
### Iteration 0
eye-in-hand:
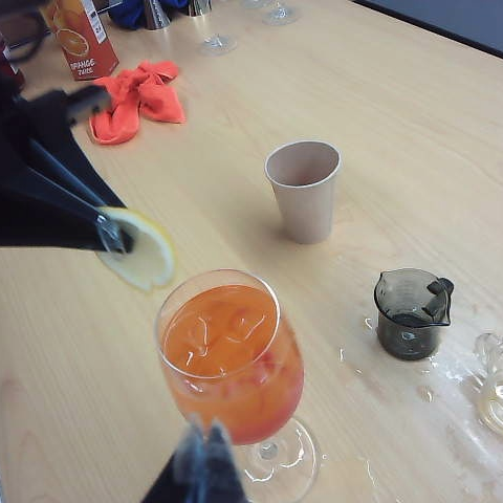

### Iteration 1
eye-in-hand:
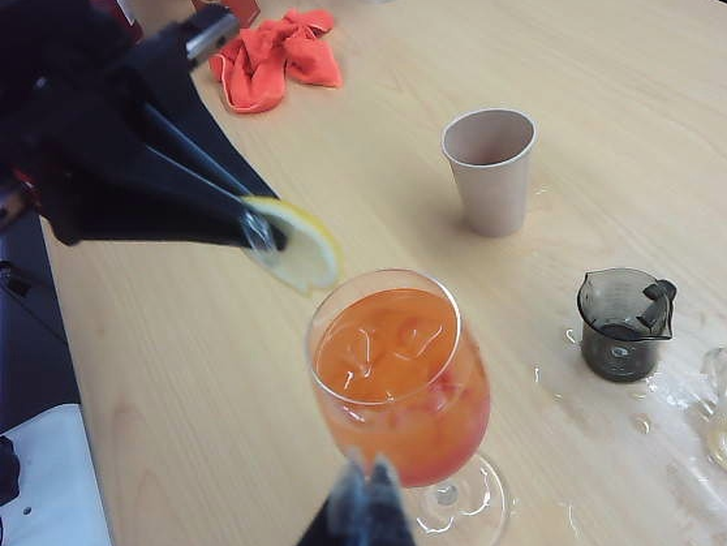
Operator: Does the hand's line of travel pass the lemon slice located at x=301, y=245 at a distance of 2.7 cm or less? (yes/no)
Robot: No
